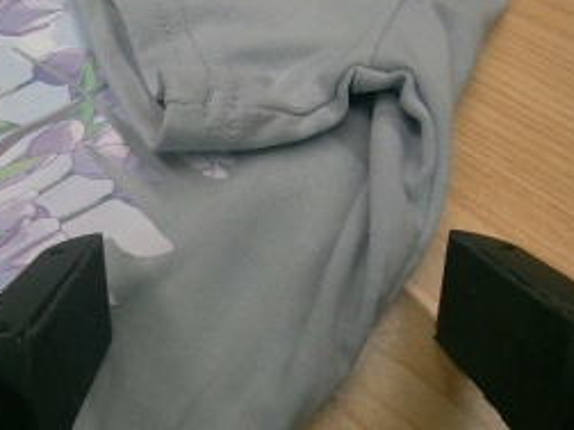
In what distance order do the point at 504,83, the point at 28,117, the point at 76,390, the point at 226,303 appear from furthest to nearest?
1. the point at 504,83
2. the point at 28,117
3. the point at 226,303
4. the point at 76,390

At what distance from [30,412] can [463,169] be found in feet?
0.371

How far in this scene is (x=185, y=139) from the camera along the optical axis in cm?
10.3

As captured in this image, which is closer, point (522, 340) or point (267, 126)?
point (522, 340)

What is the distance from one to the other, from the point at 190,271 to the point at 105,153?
4.1cm

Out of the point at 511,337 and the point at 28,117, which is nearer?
the point at 511,337

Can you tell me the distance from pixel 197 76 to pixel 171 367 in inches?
2.46

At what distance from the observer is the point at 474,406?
0.102m

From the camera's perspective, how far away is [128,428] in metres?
0.091

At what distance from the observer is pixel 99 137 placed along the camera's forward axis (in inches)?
4.98

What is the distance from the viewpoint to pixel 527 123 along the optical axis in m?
0.143

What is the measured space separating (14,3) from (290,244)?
0.403 feet

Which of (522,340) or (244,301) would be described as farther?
(244,301)

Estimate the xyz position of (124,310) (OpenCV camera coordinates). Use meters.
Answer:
(-0.032, 0.019, 0.094)

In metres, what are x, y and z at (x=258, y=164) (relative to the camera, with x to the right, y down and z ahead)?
(-0.007, -0.012, 0.121)

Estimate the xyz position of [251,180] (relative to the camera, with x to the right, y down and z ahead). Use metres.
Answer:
(-0.009, -0.008, 0.119)

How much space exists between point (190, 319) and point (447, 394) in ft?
0.178

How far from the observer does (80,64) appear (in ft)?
0.459

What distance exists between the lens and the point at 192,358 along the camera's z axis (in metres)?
0.099

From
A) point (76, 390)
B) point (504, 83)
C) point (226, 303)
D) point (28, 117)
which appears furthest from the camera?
point (504, 83)

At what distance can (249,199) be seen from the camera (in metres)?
0.117

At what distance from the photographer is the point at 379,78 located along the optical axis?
106 millimetres
